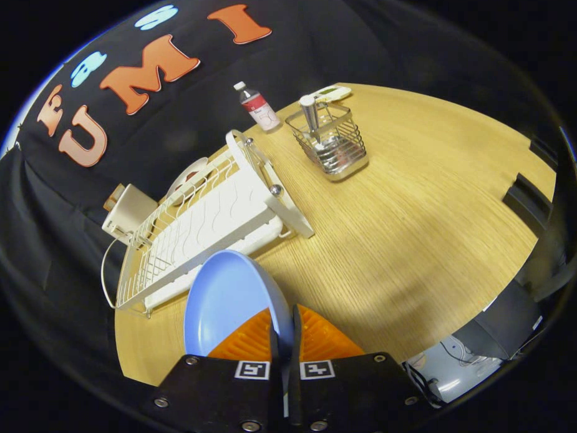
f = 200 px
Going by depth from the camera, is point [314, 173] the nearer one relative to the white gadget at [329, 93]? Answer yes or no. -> yes
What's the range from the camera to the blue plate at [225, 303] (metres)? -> about 0.195 m
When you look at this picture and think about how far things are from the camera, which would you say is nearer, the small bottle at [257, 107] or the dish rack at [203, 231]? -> the dish rack
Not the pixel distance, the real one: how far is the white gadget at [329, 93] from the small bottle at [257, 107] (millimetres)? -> about 215 mm
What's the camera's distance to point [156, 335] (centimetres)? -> about 24.6 cm
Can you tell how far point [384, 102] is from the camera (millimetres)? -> about 350 mm
